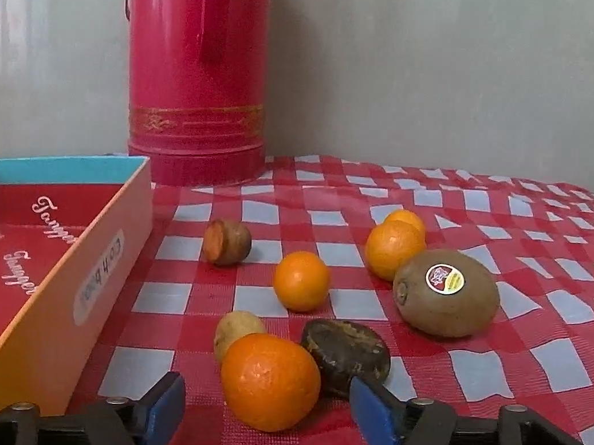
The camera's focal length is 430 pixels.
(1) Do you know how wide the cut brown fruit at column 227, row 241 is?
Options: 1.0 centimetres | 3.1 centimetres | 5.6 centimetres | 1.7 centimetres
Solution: 3.1 centimetres
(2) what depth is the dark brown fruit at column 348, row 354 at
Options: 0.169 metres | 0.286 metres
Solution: 0.169 metres
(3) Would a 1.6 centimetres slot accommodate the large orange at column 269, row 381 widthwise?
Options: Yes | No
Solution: No
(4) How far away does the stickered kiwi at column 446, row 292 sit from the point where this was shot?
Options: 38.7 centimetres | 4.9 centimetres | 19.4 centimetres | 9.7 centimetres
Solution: 19.4 centimetres
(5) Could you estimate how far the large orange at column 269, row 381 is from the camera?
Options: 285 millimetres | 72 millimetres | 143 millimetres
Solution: 143 millimetres
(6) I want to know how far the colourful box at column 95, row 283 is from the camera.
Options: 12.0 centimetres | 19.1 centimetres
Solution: 19.1 centimetres
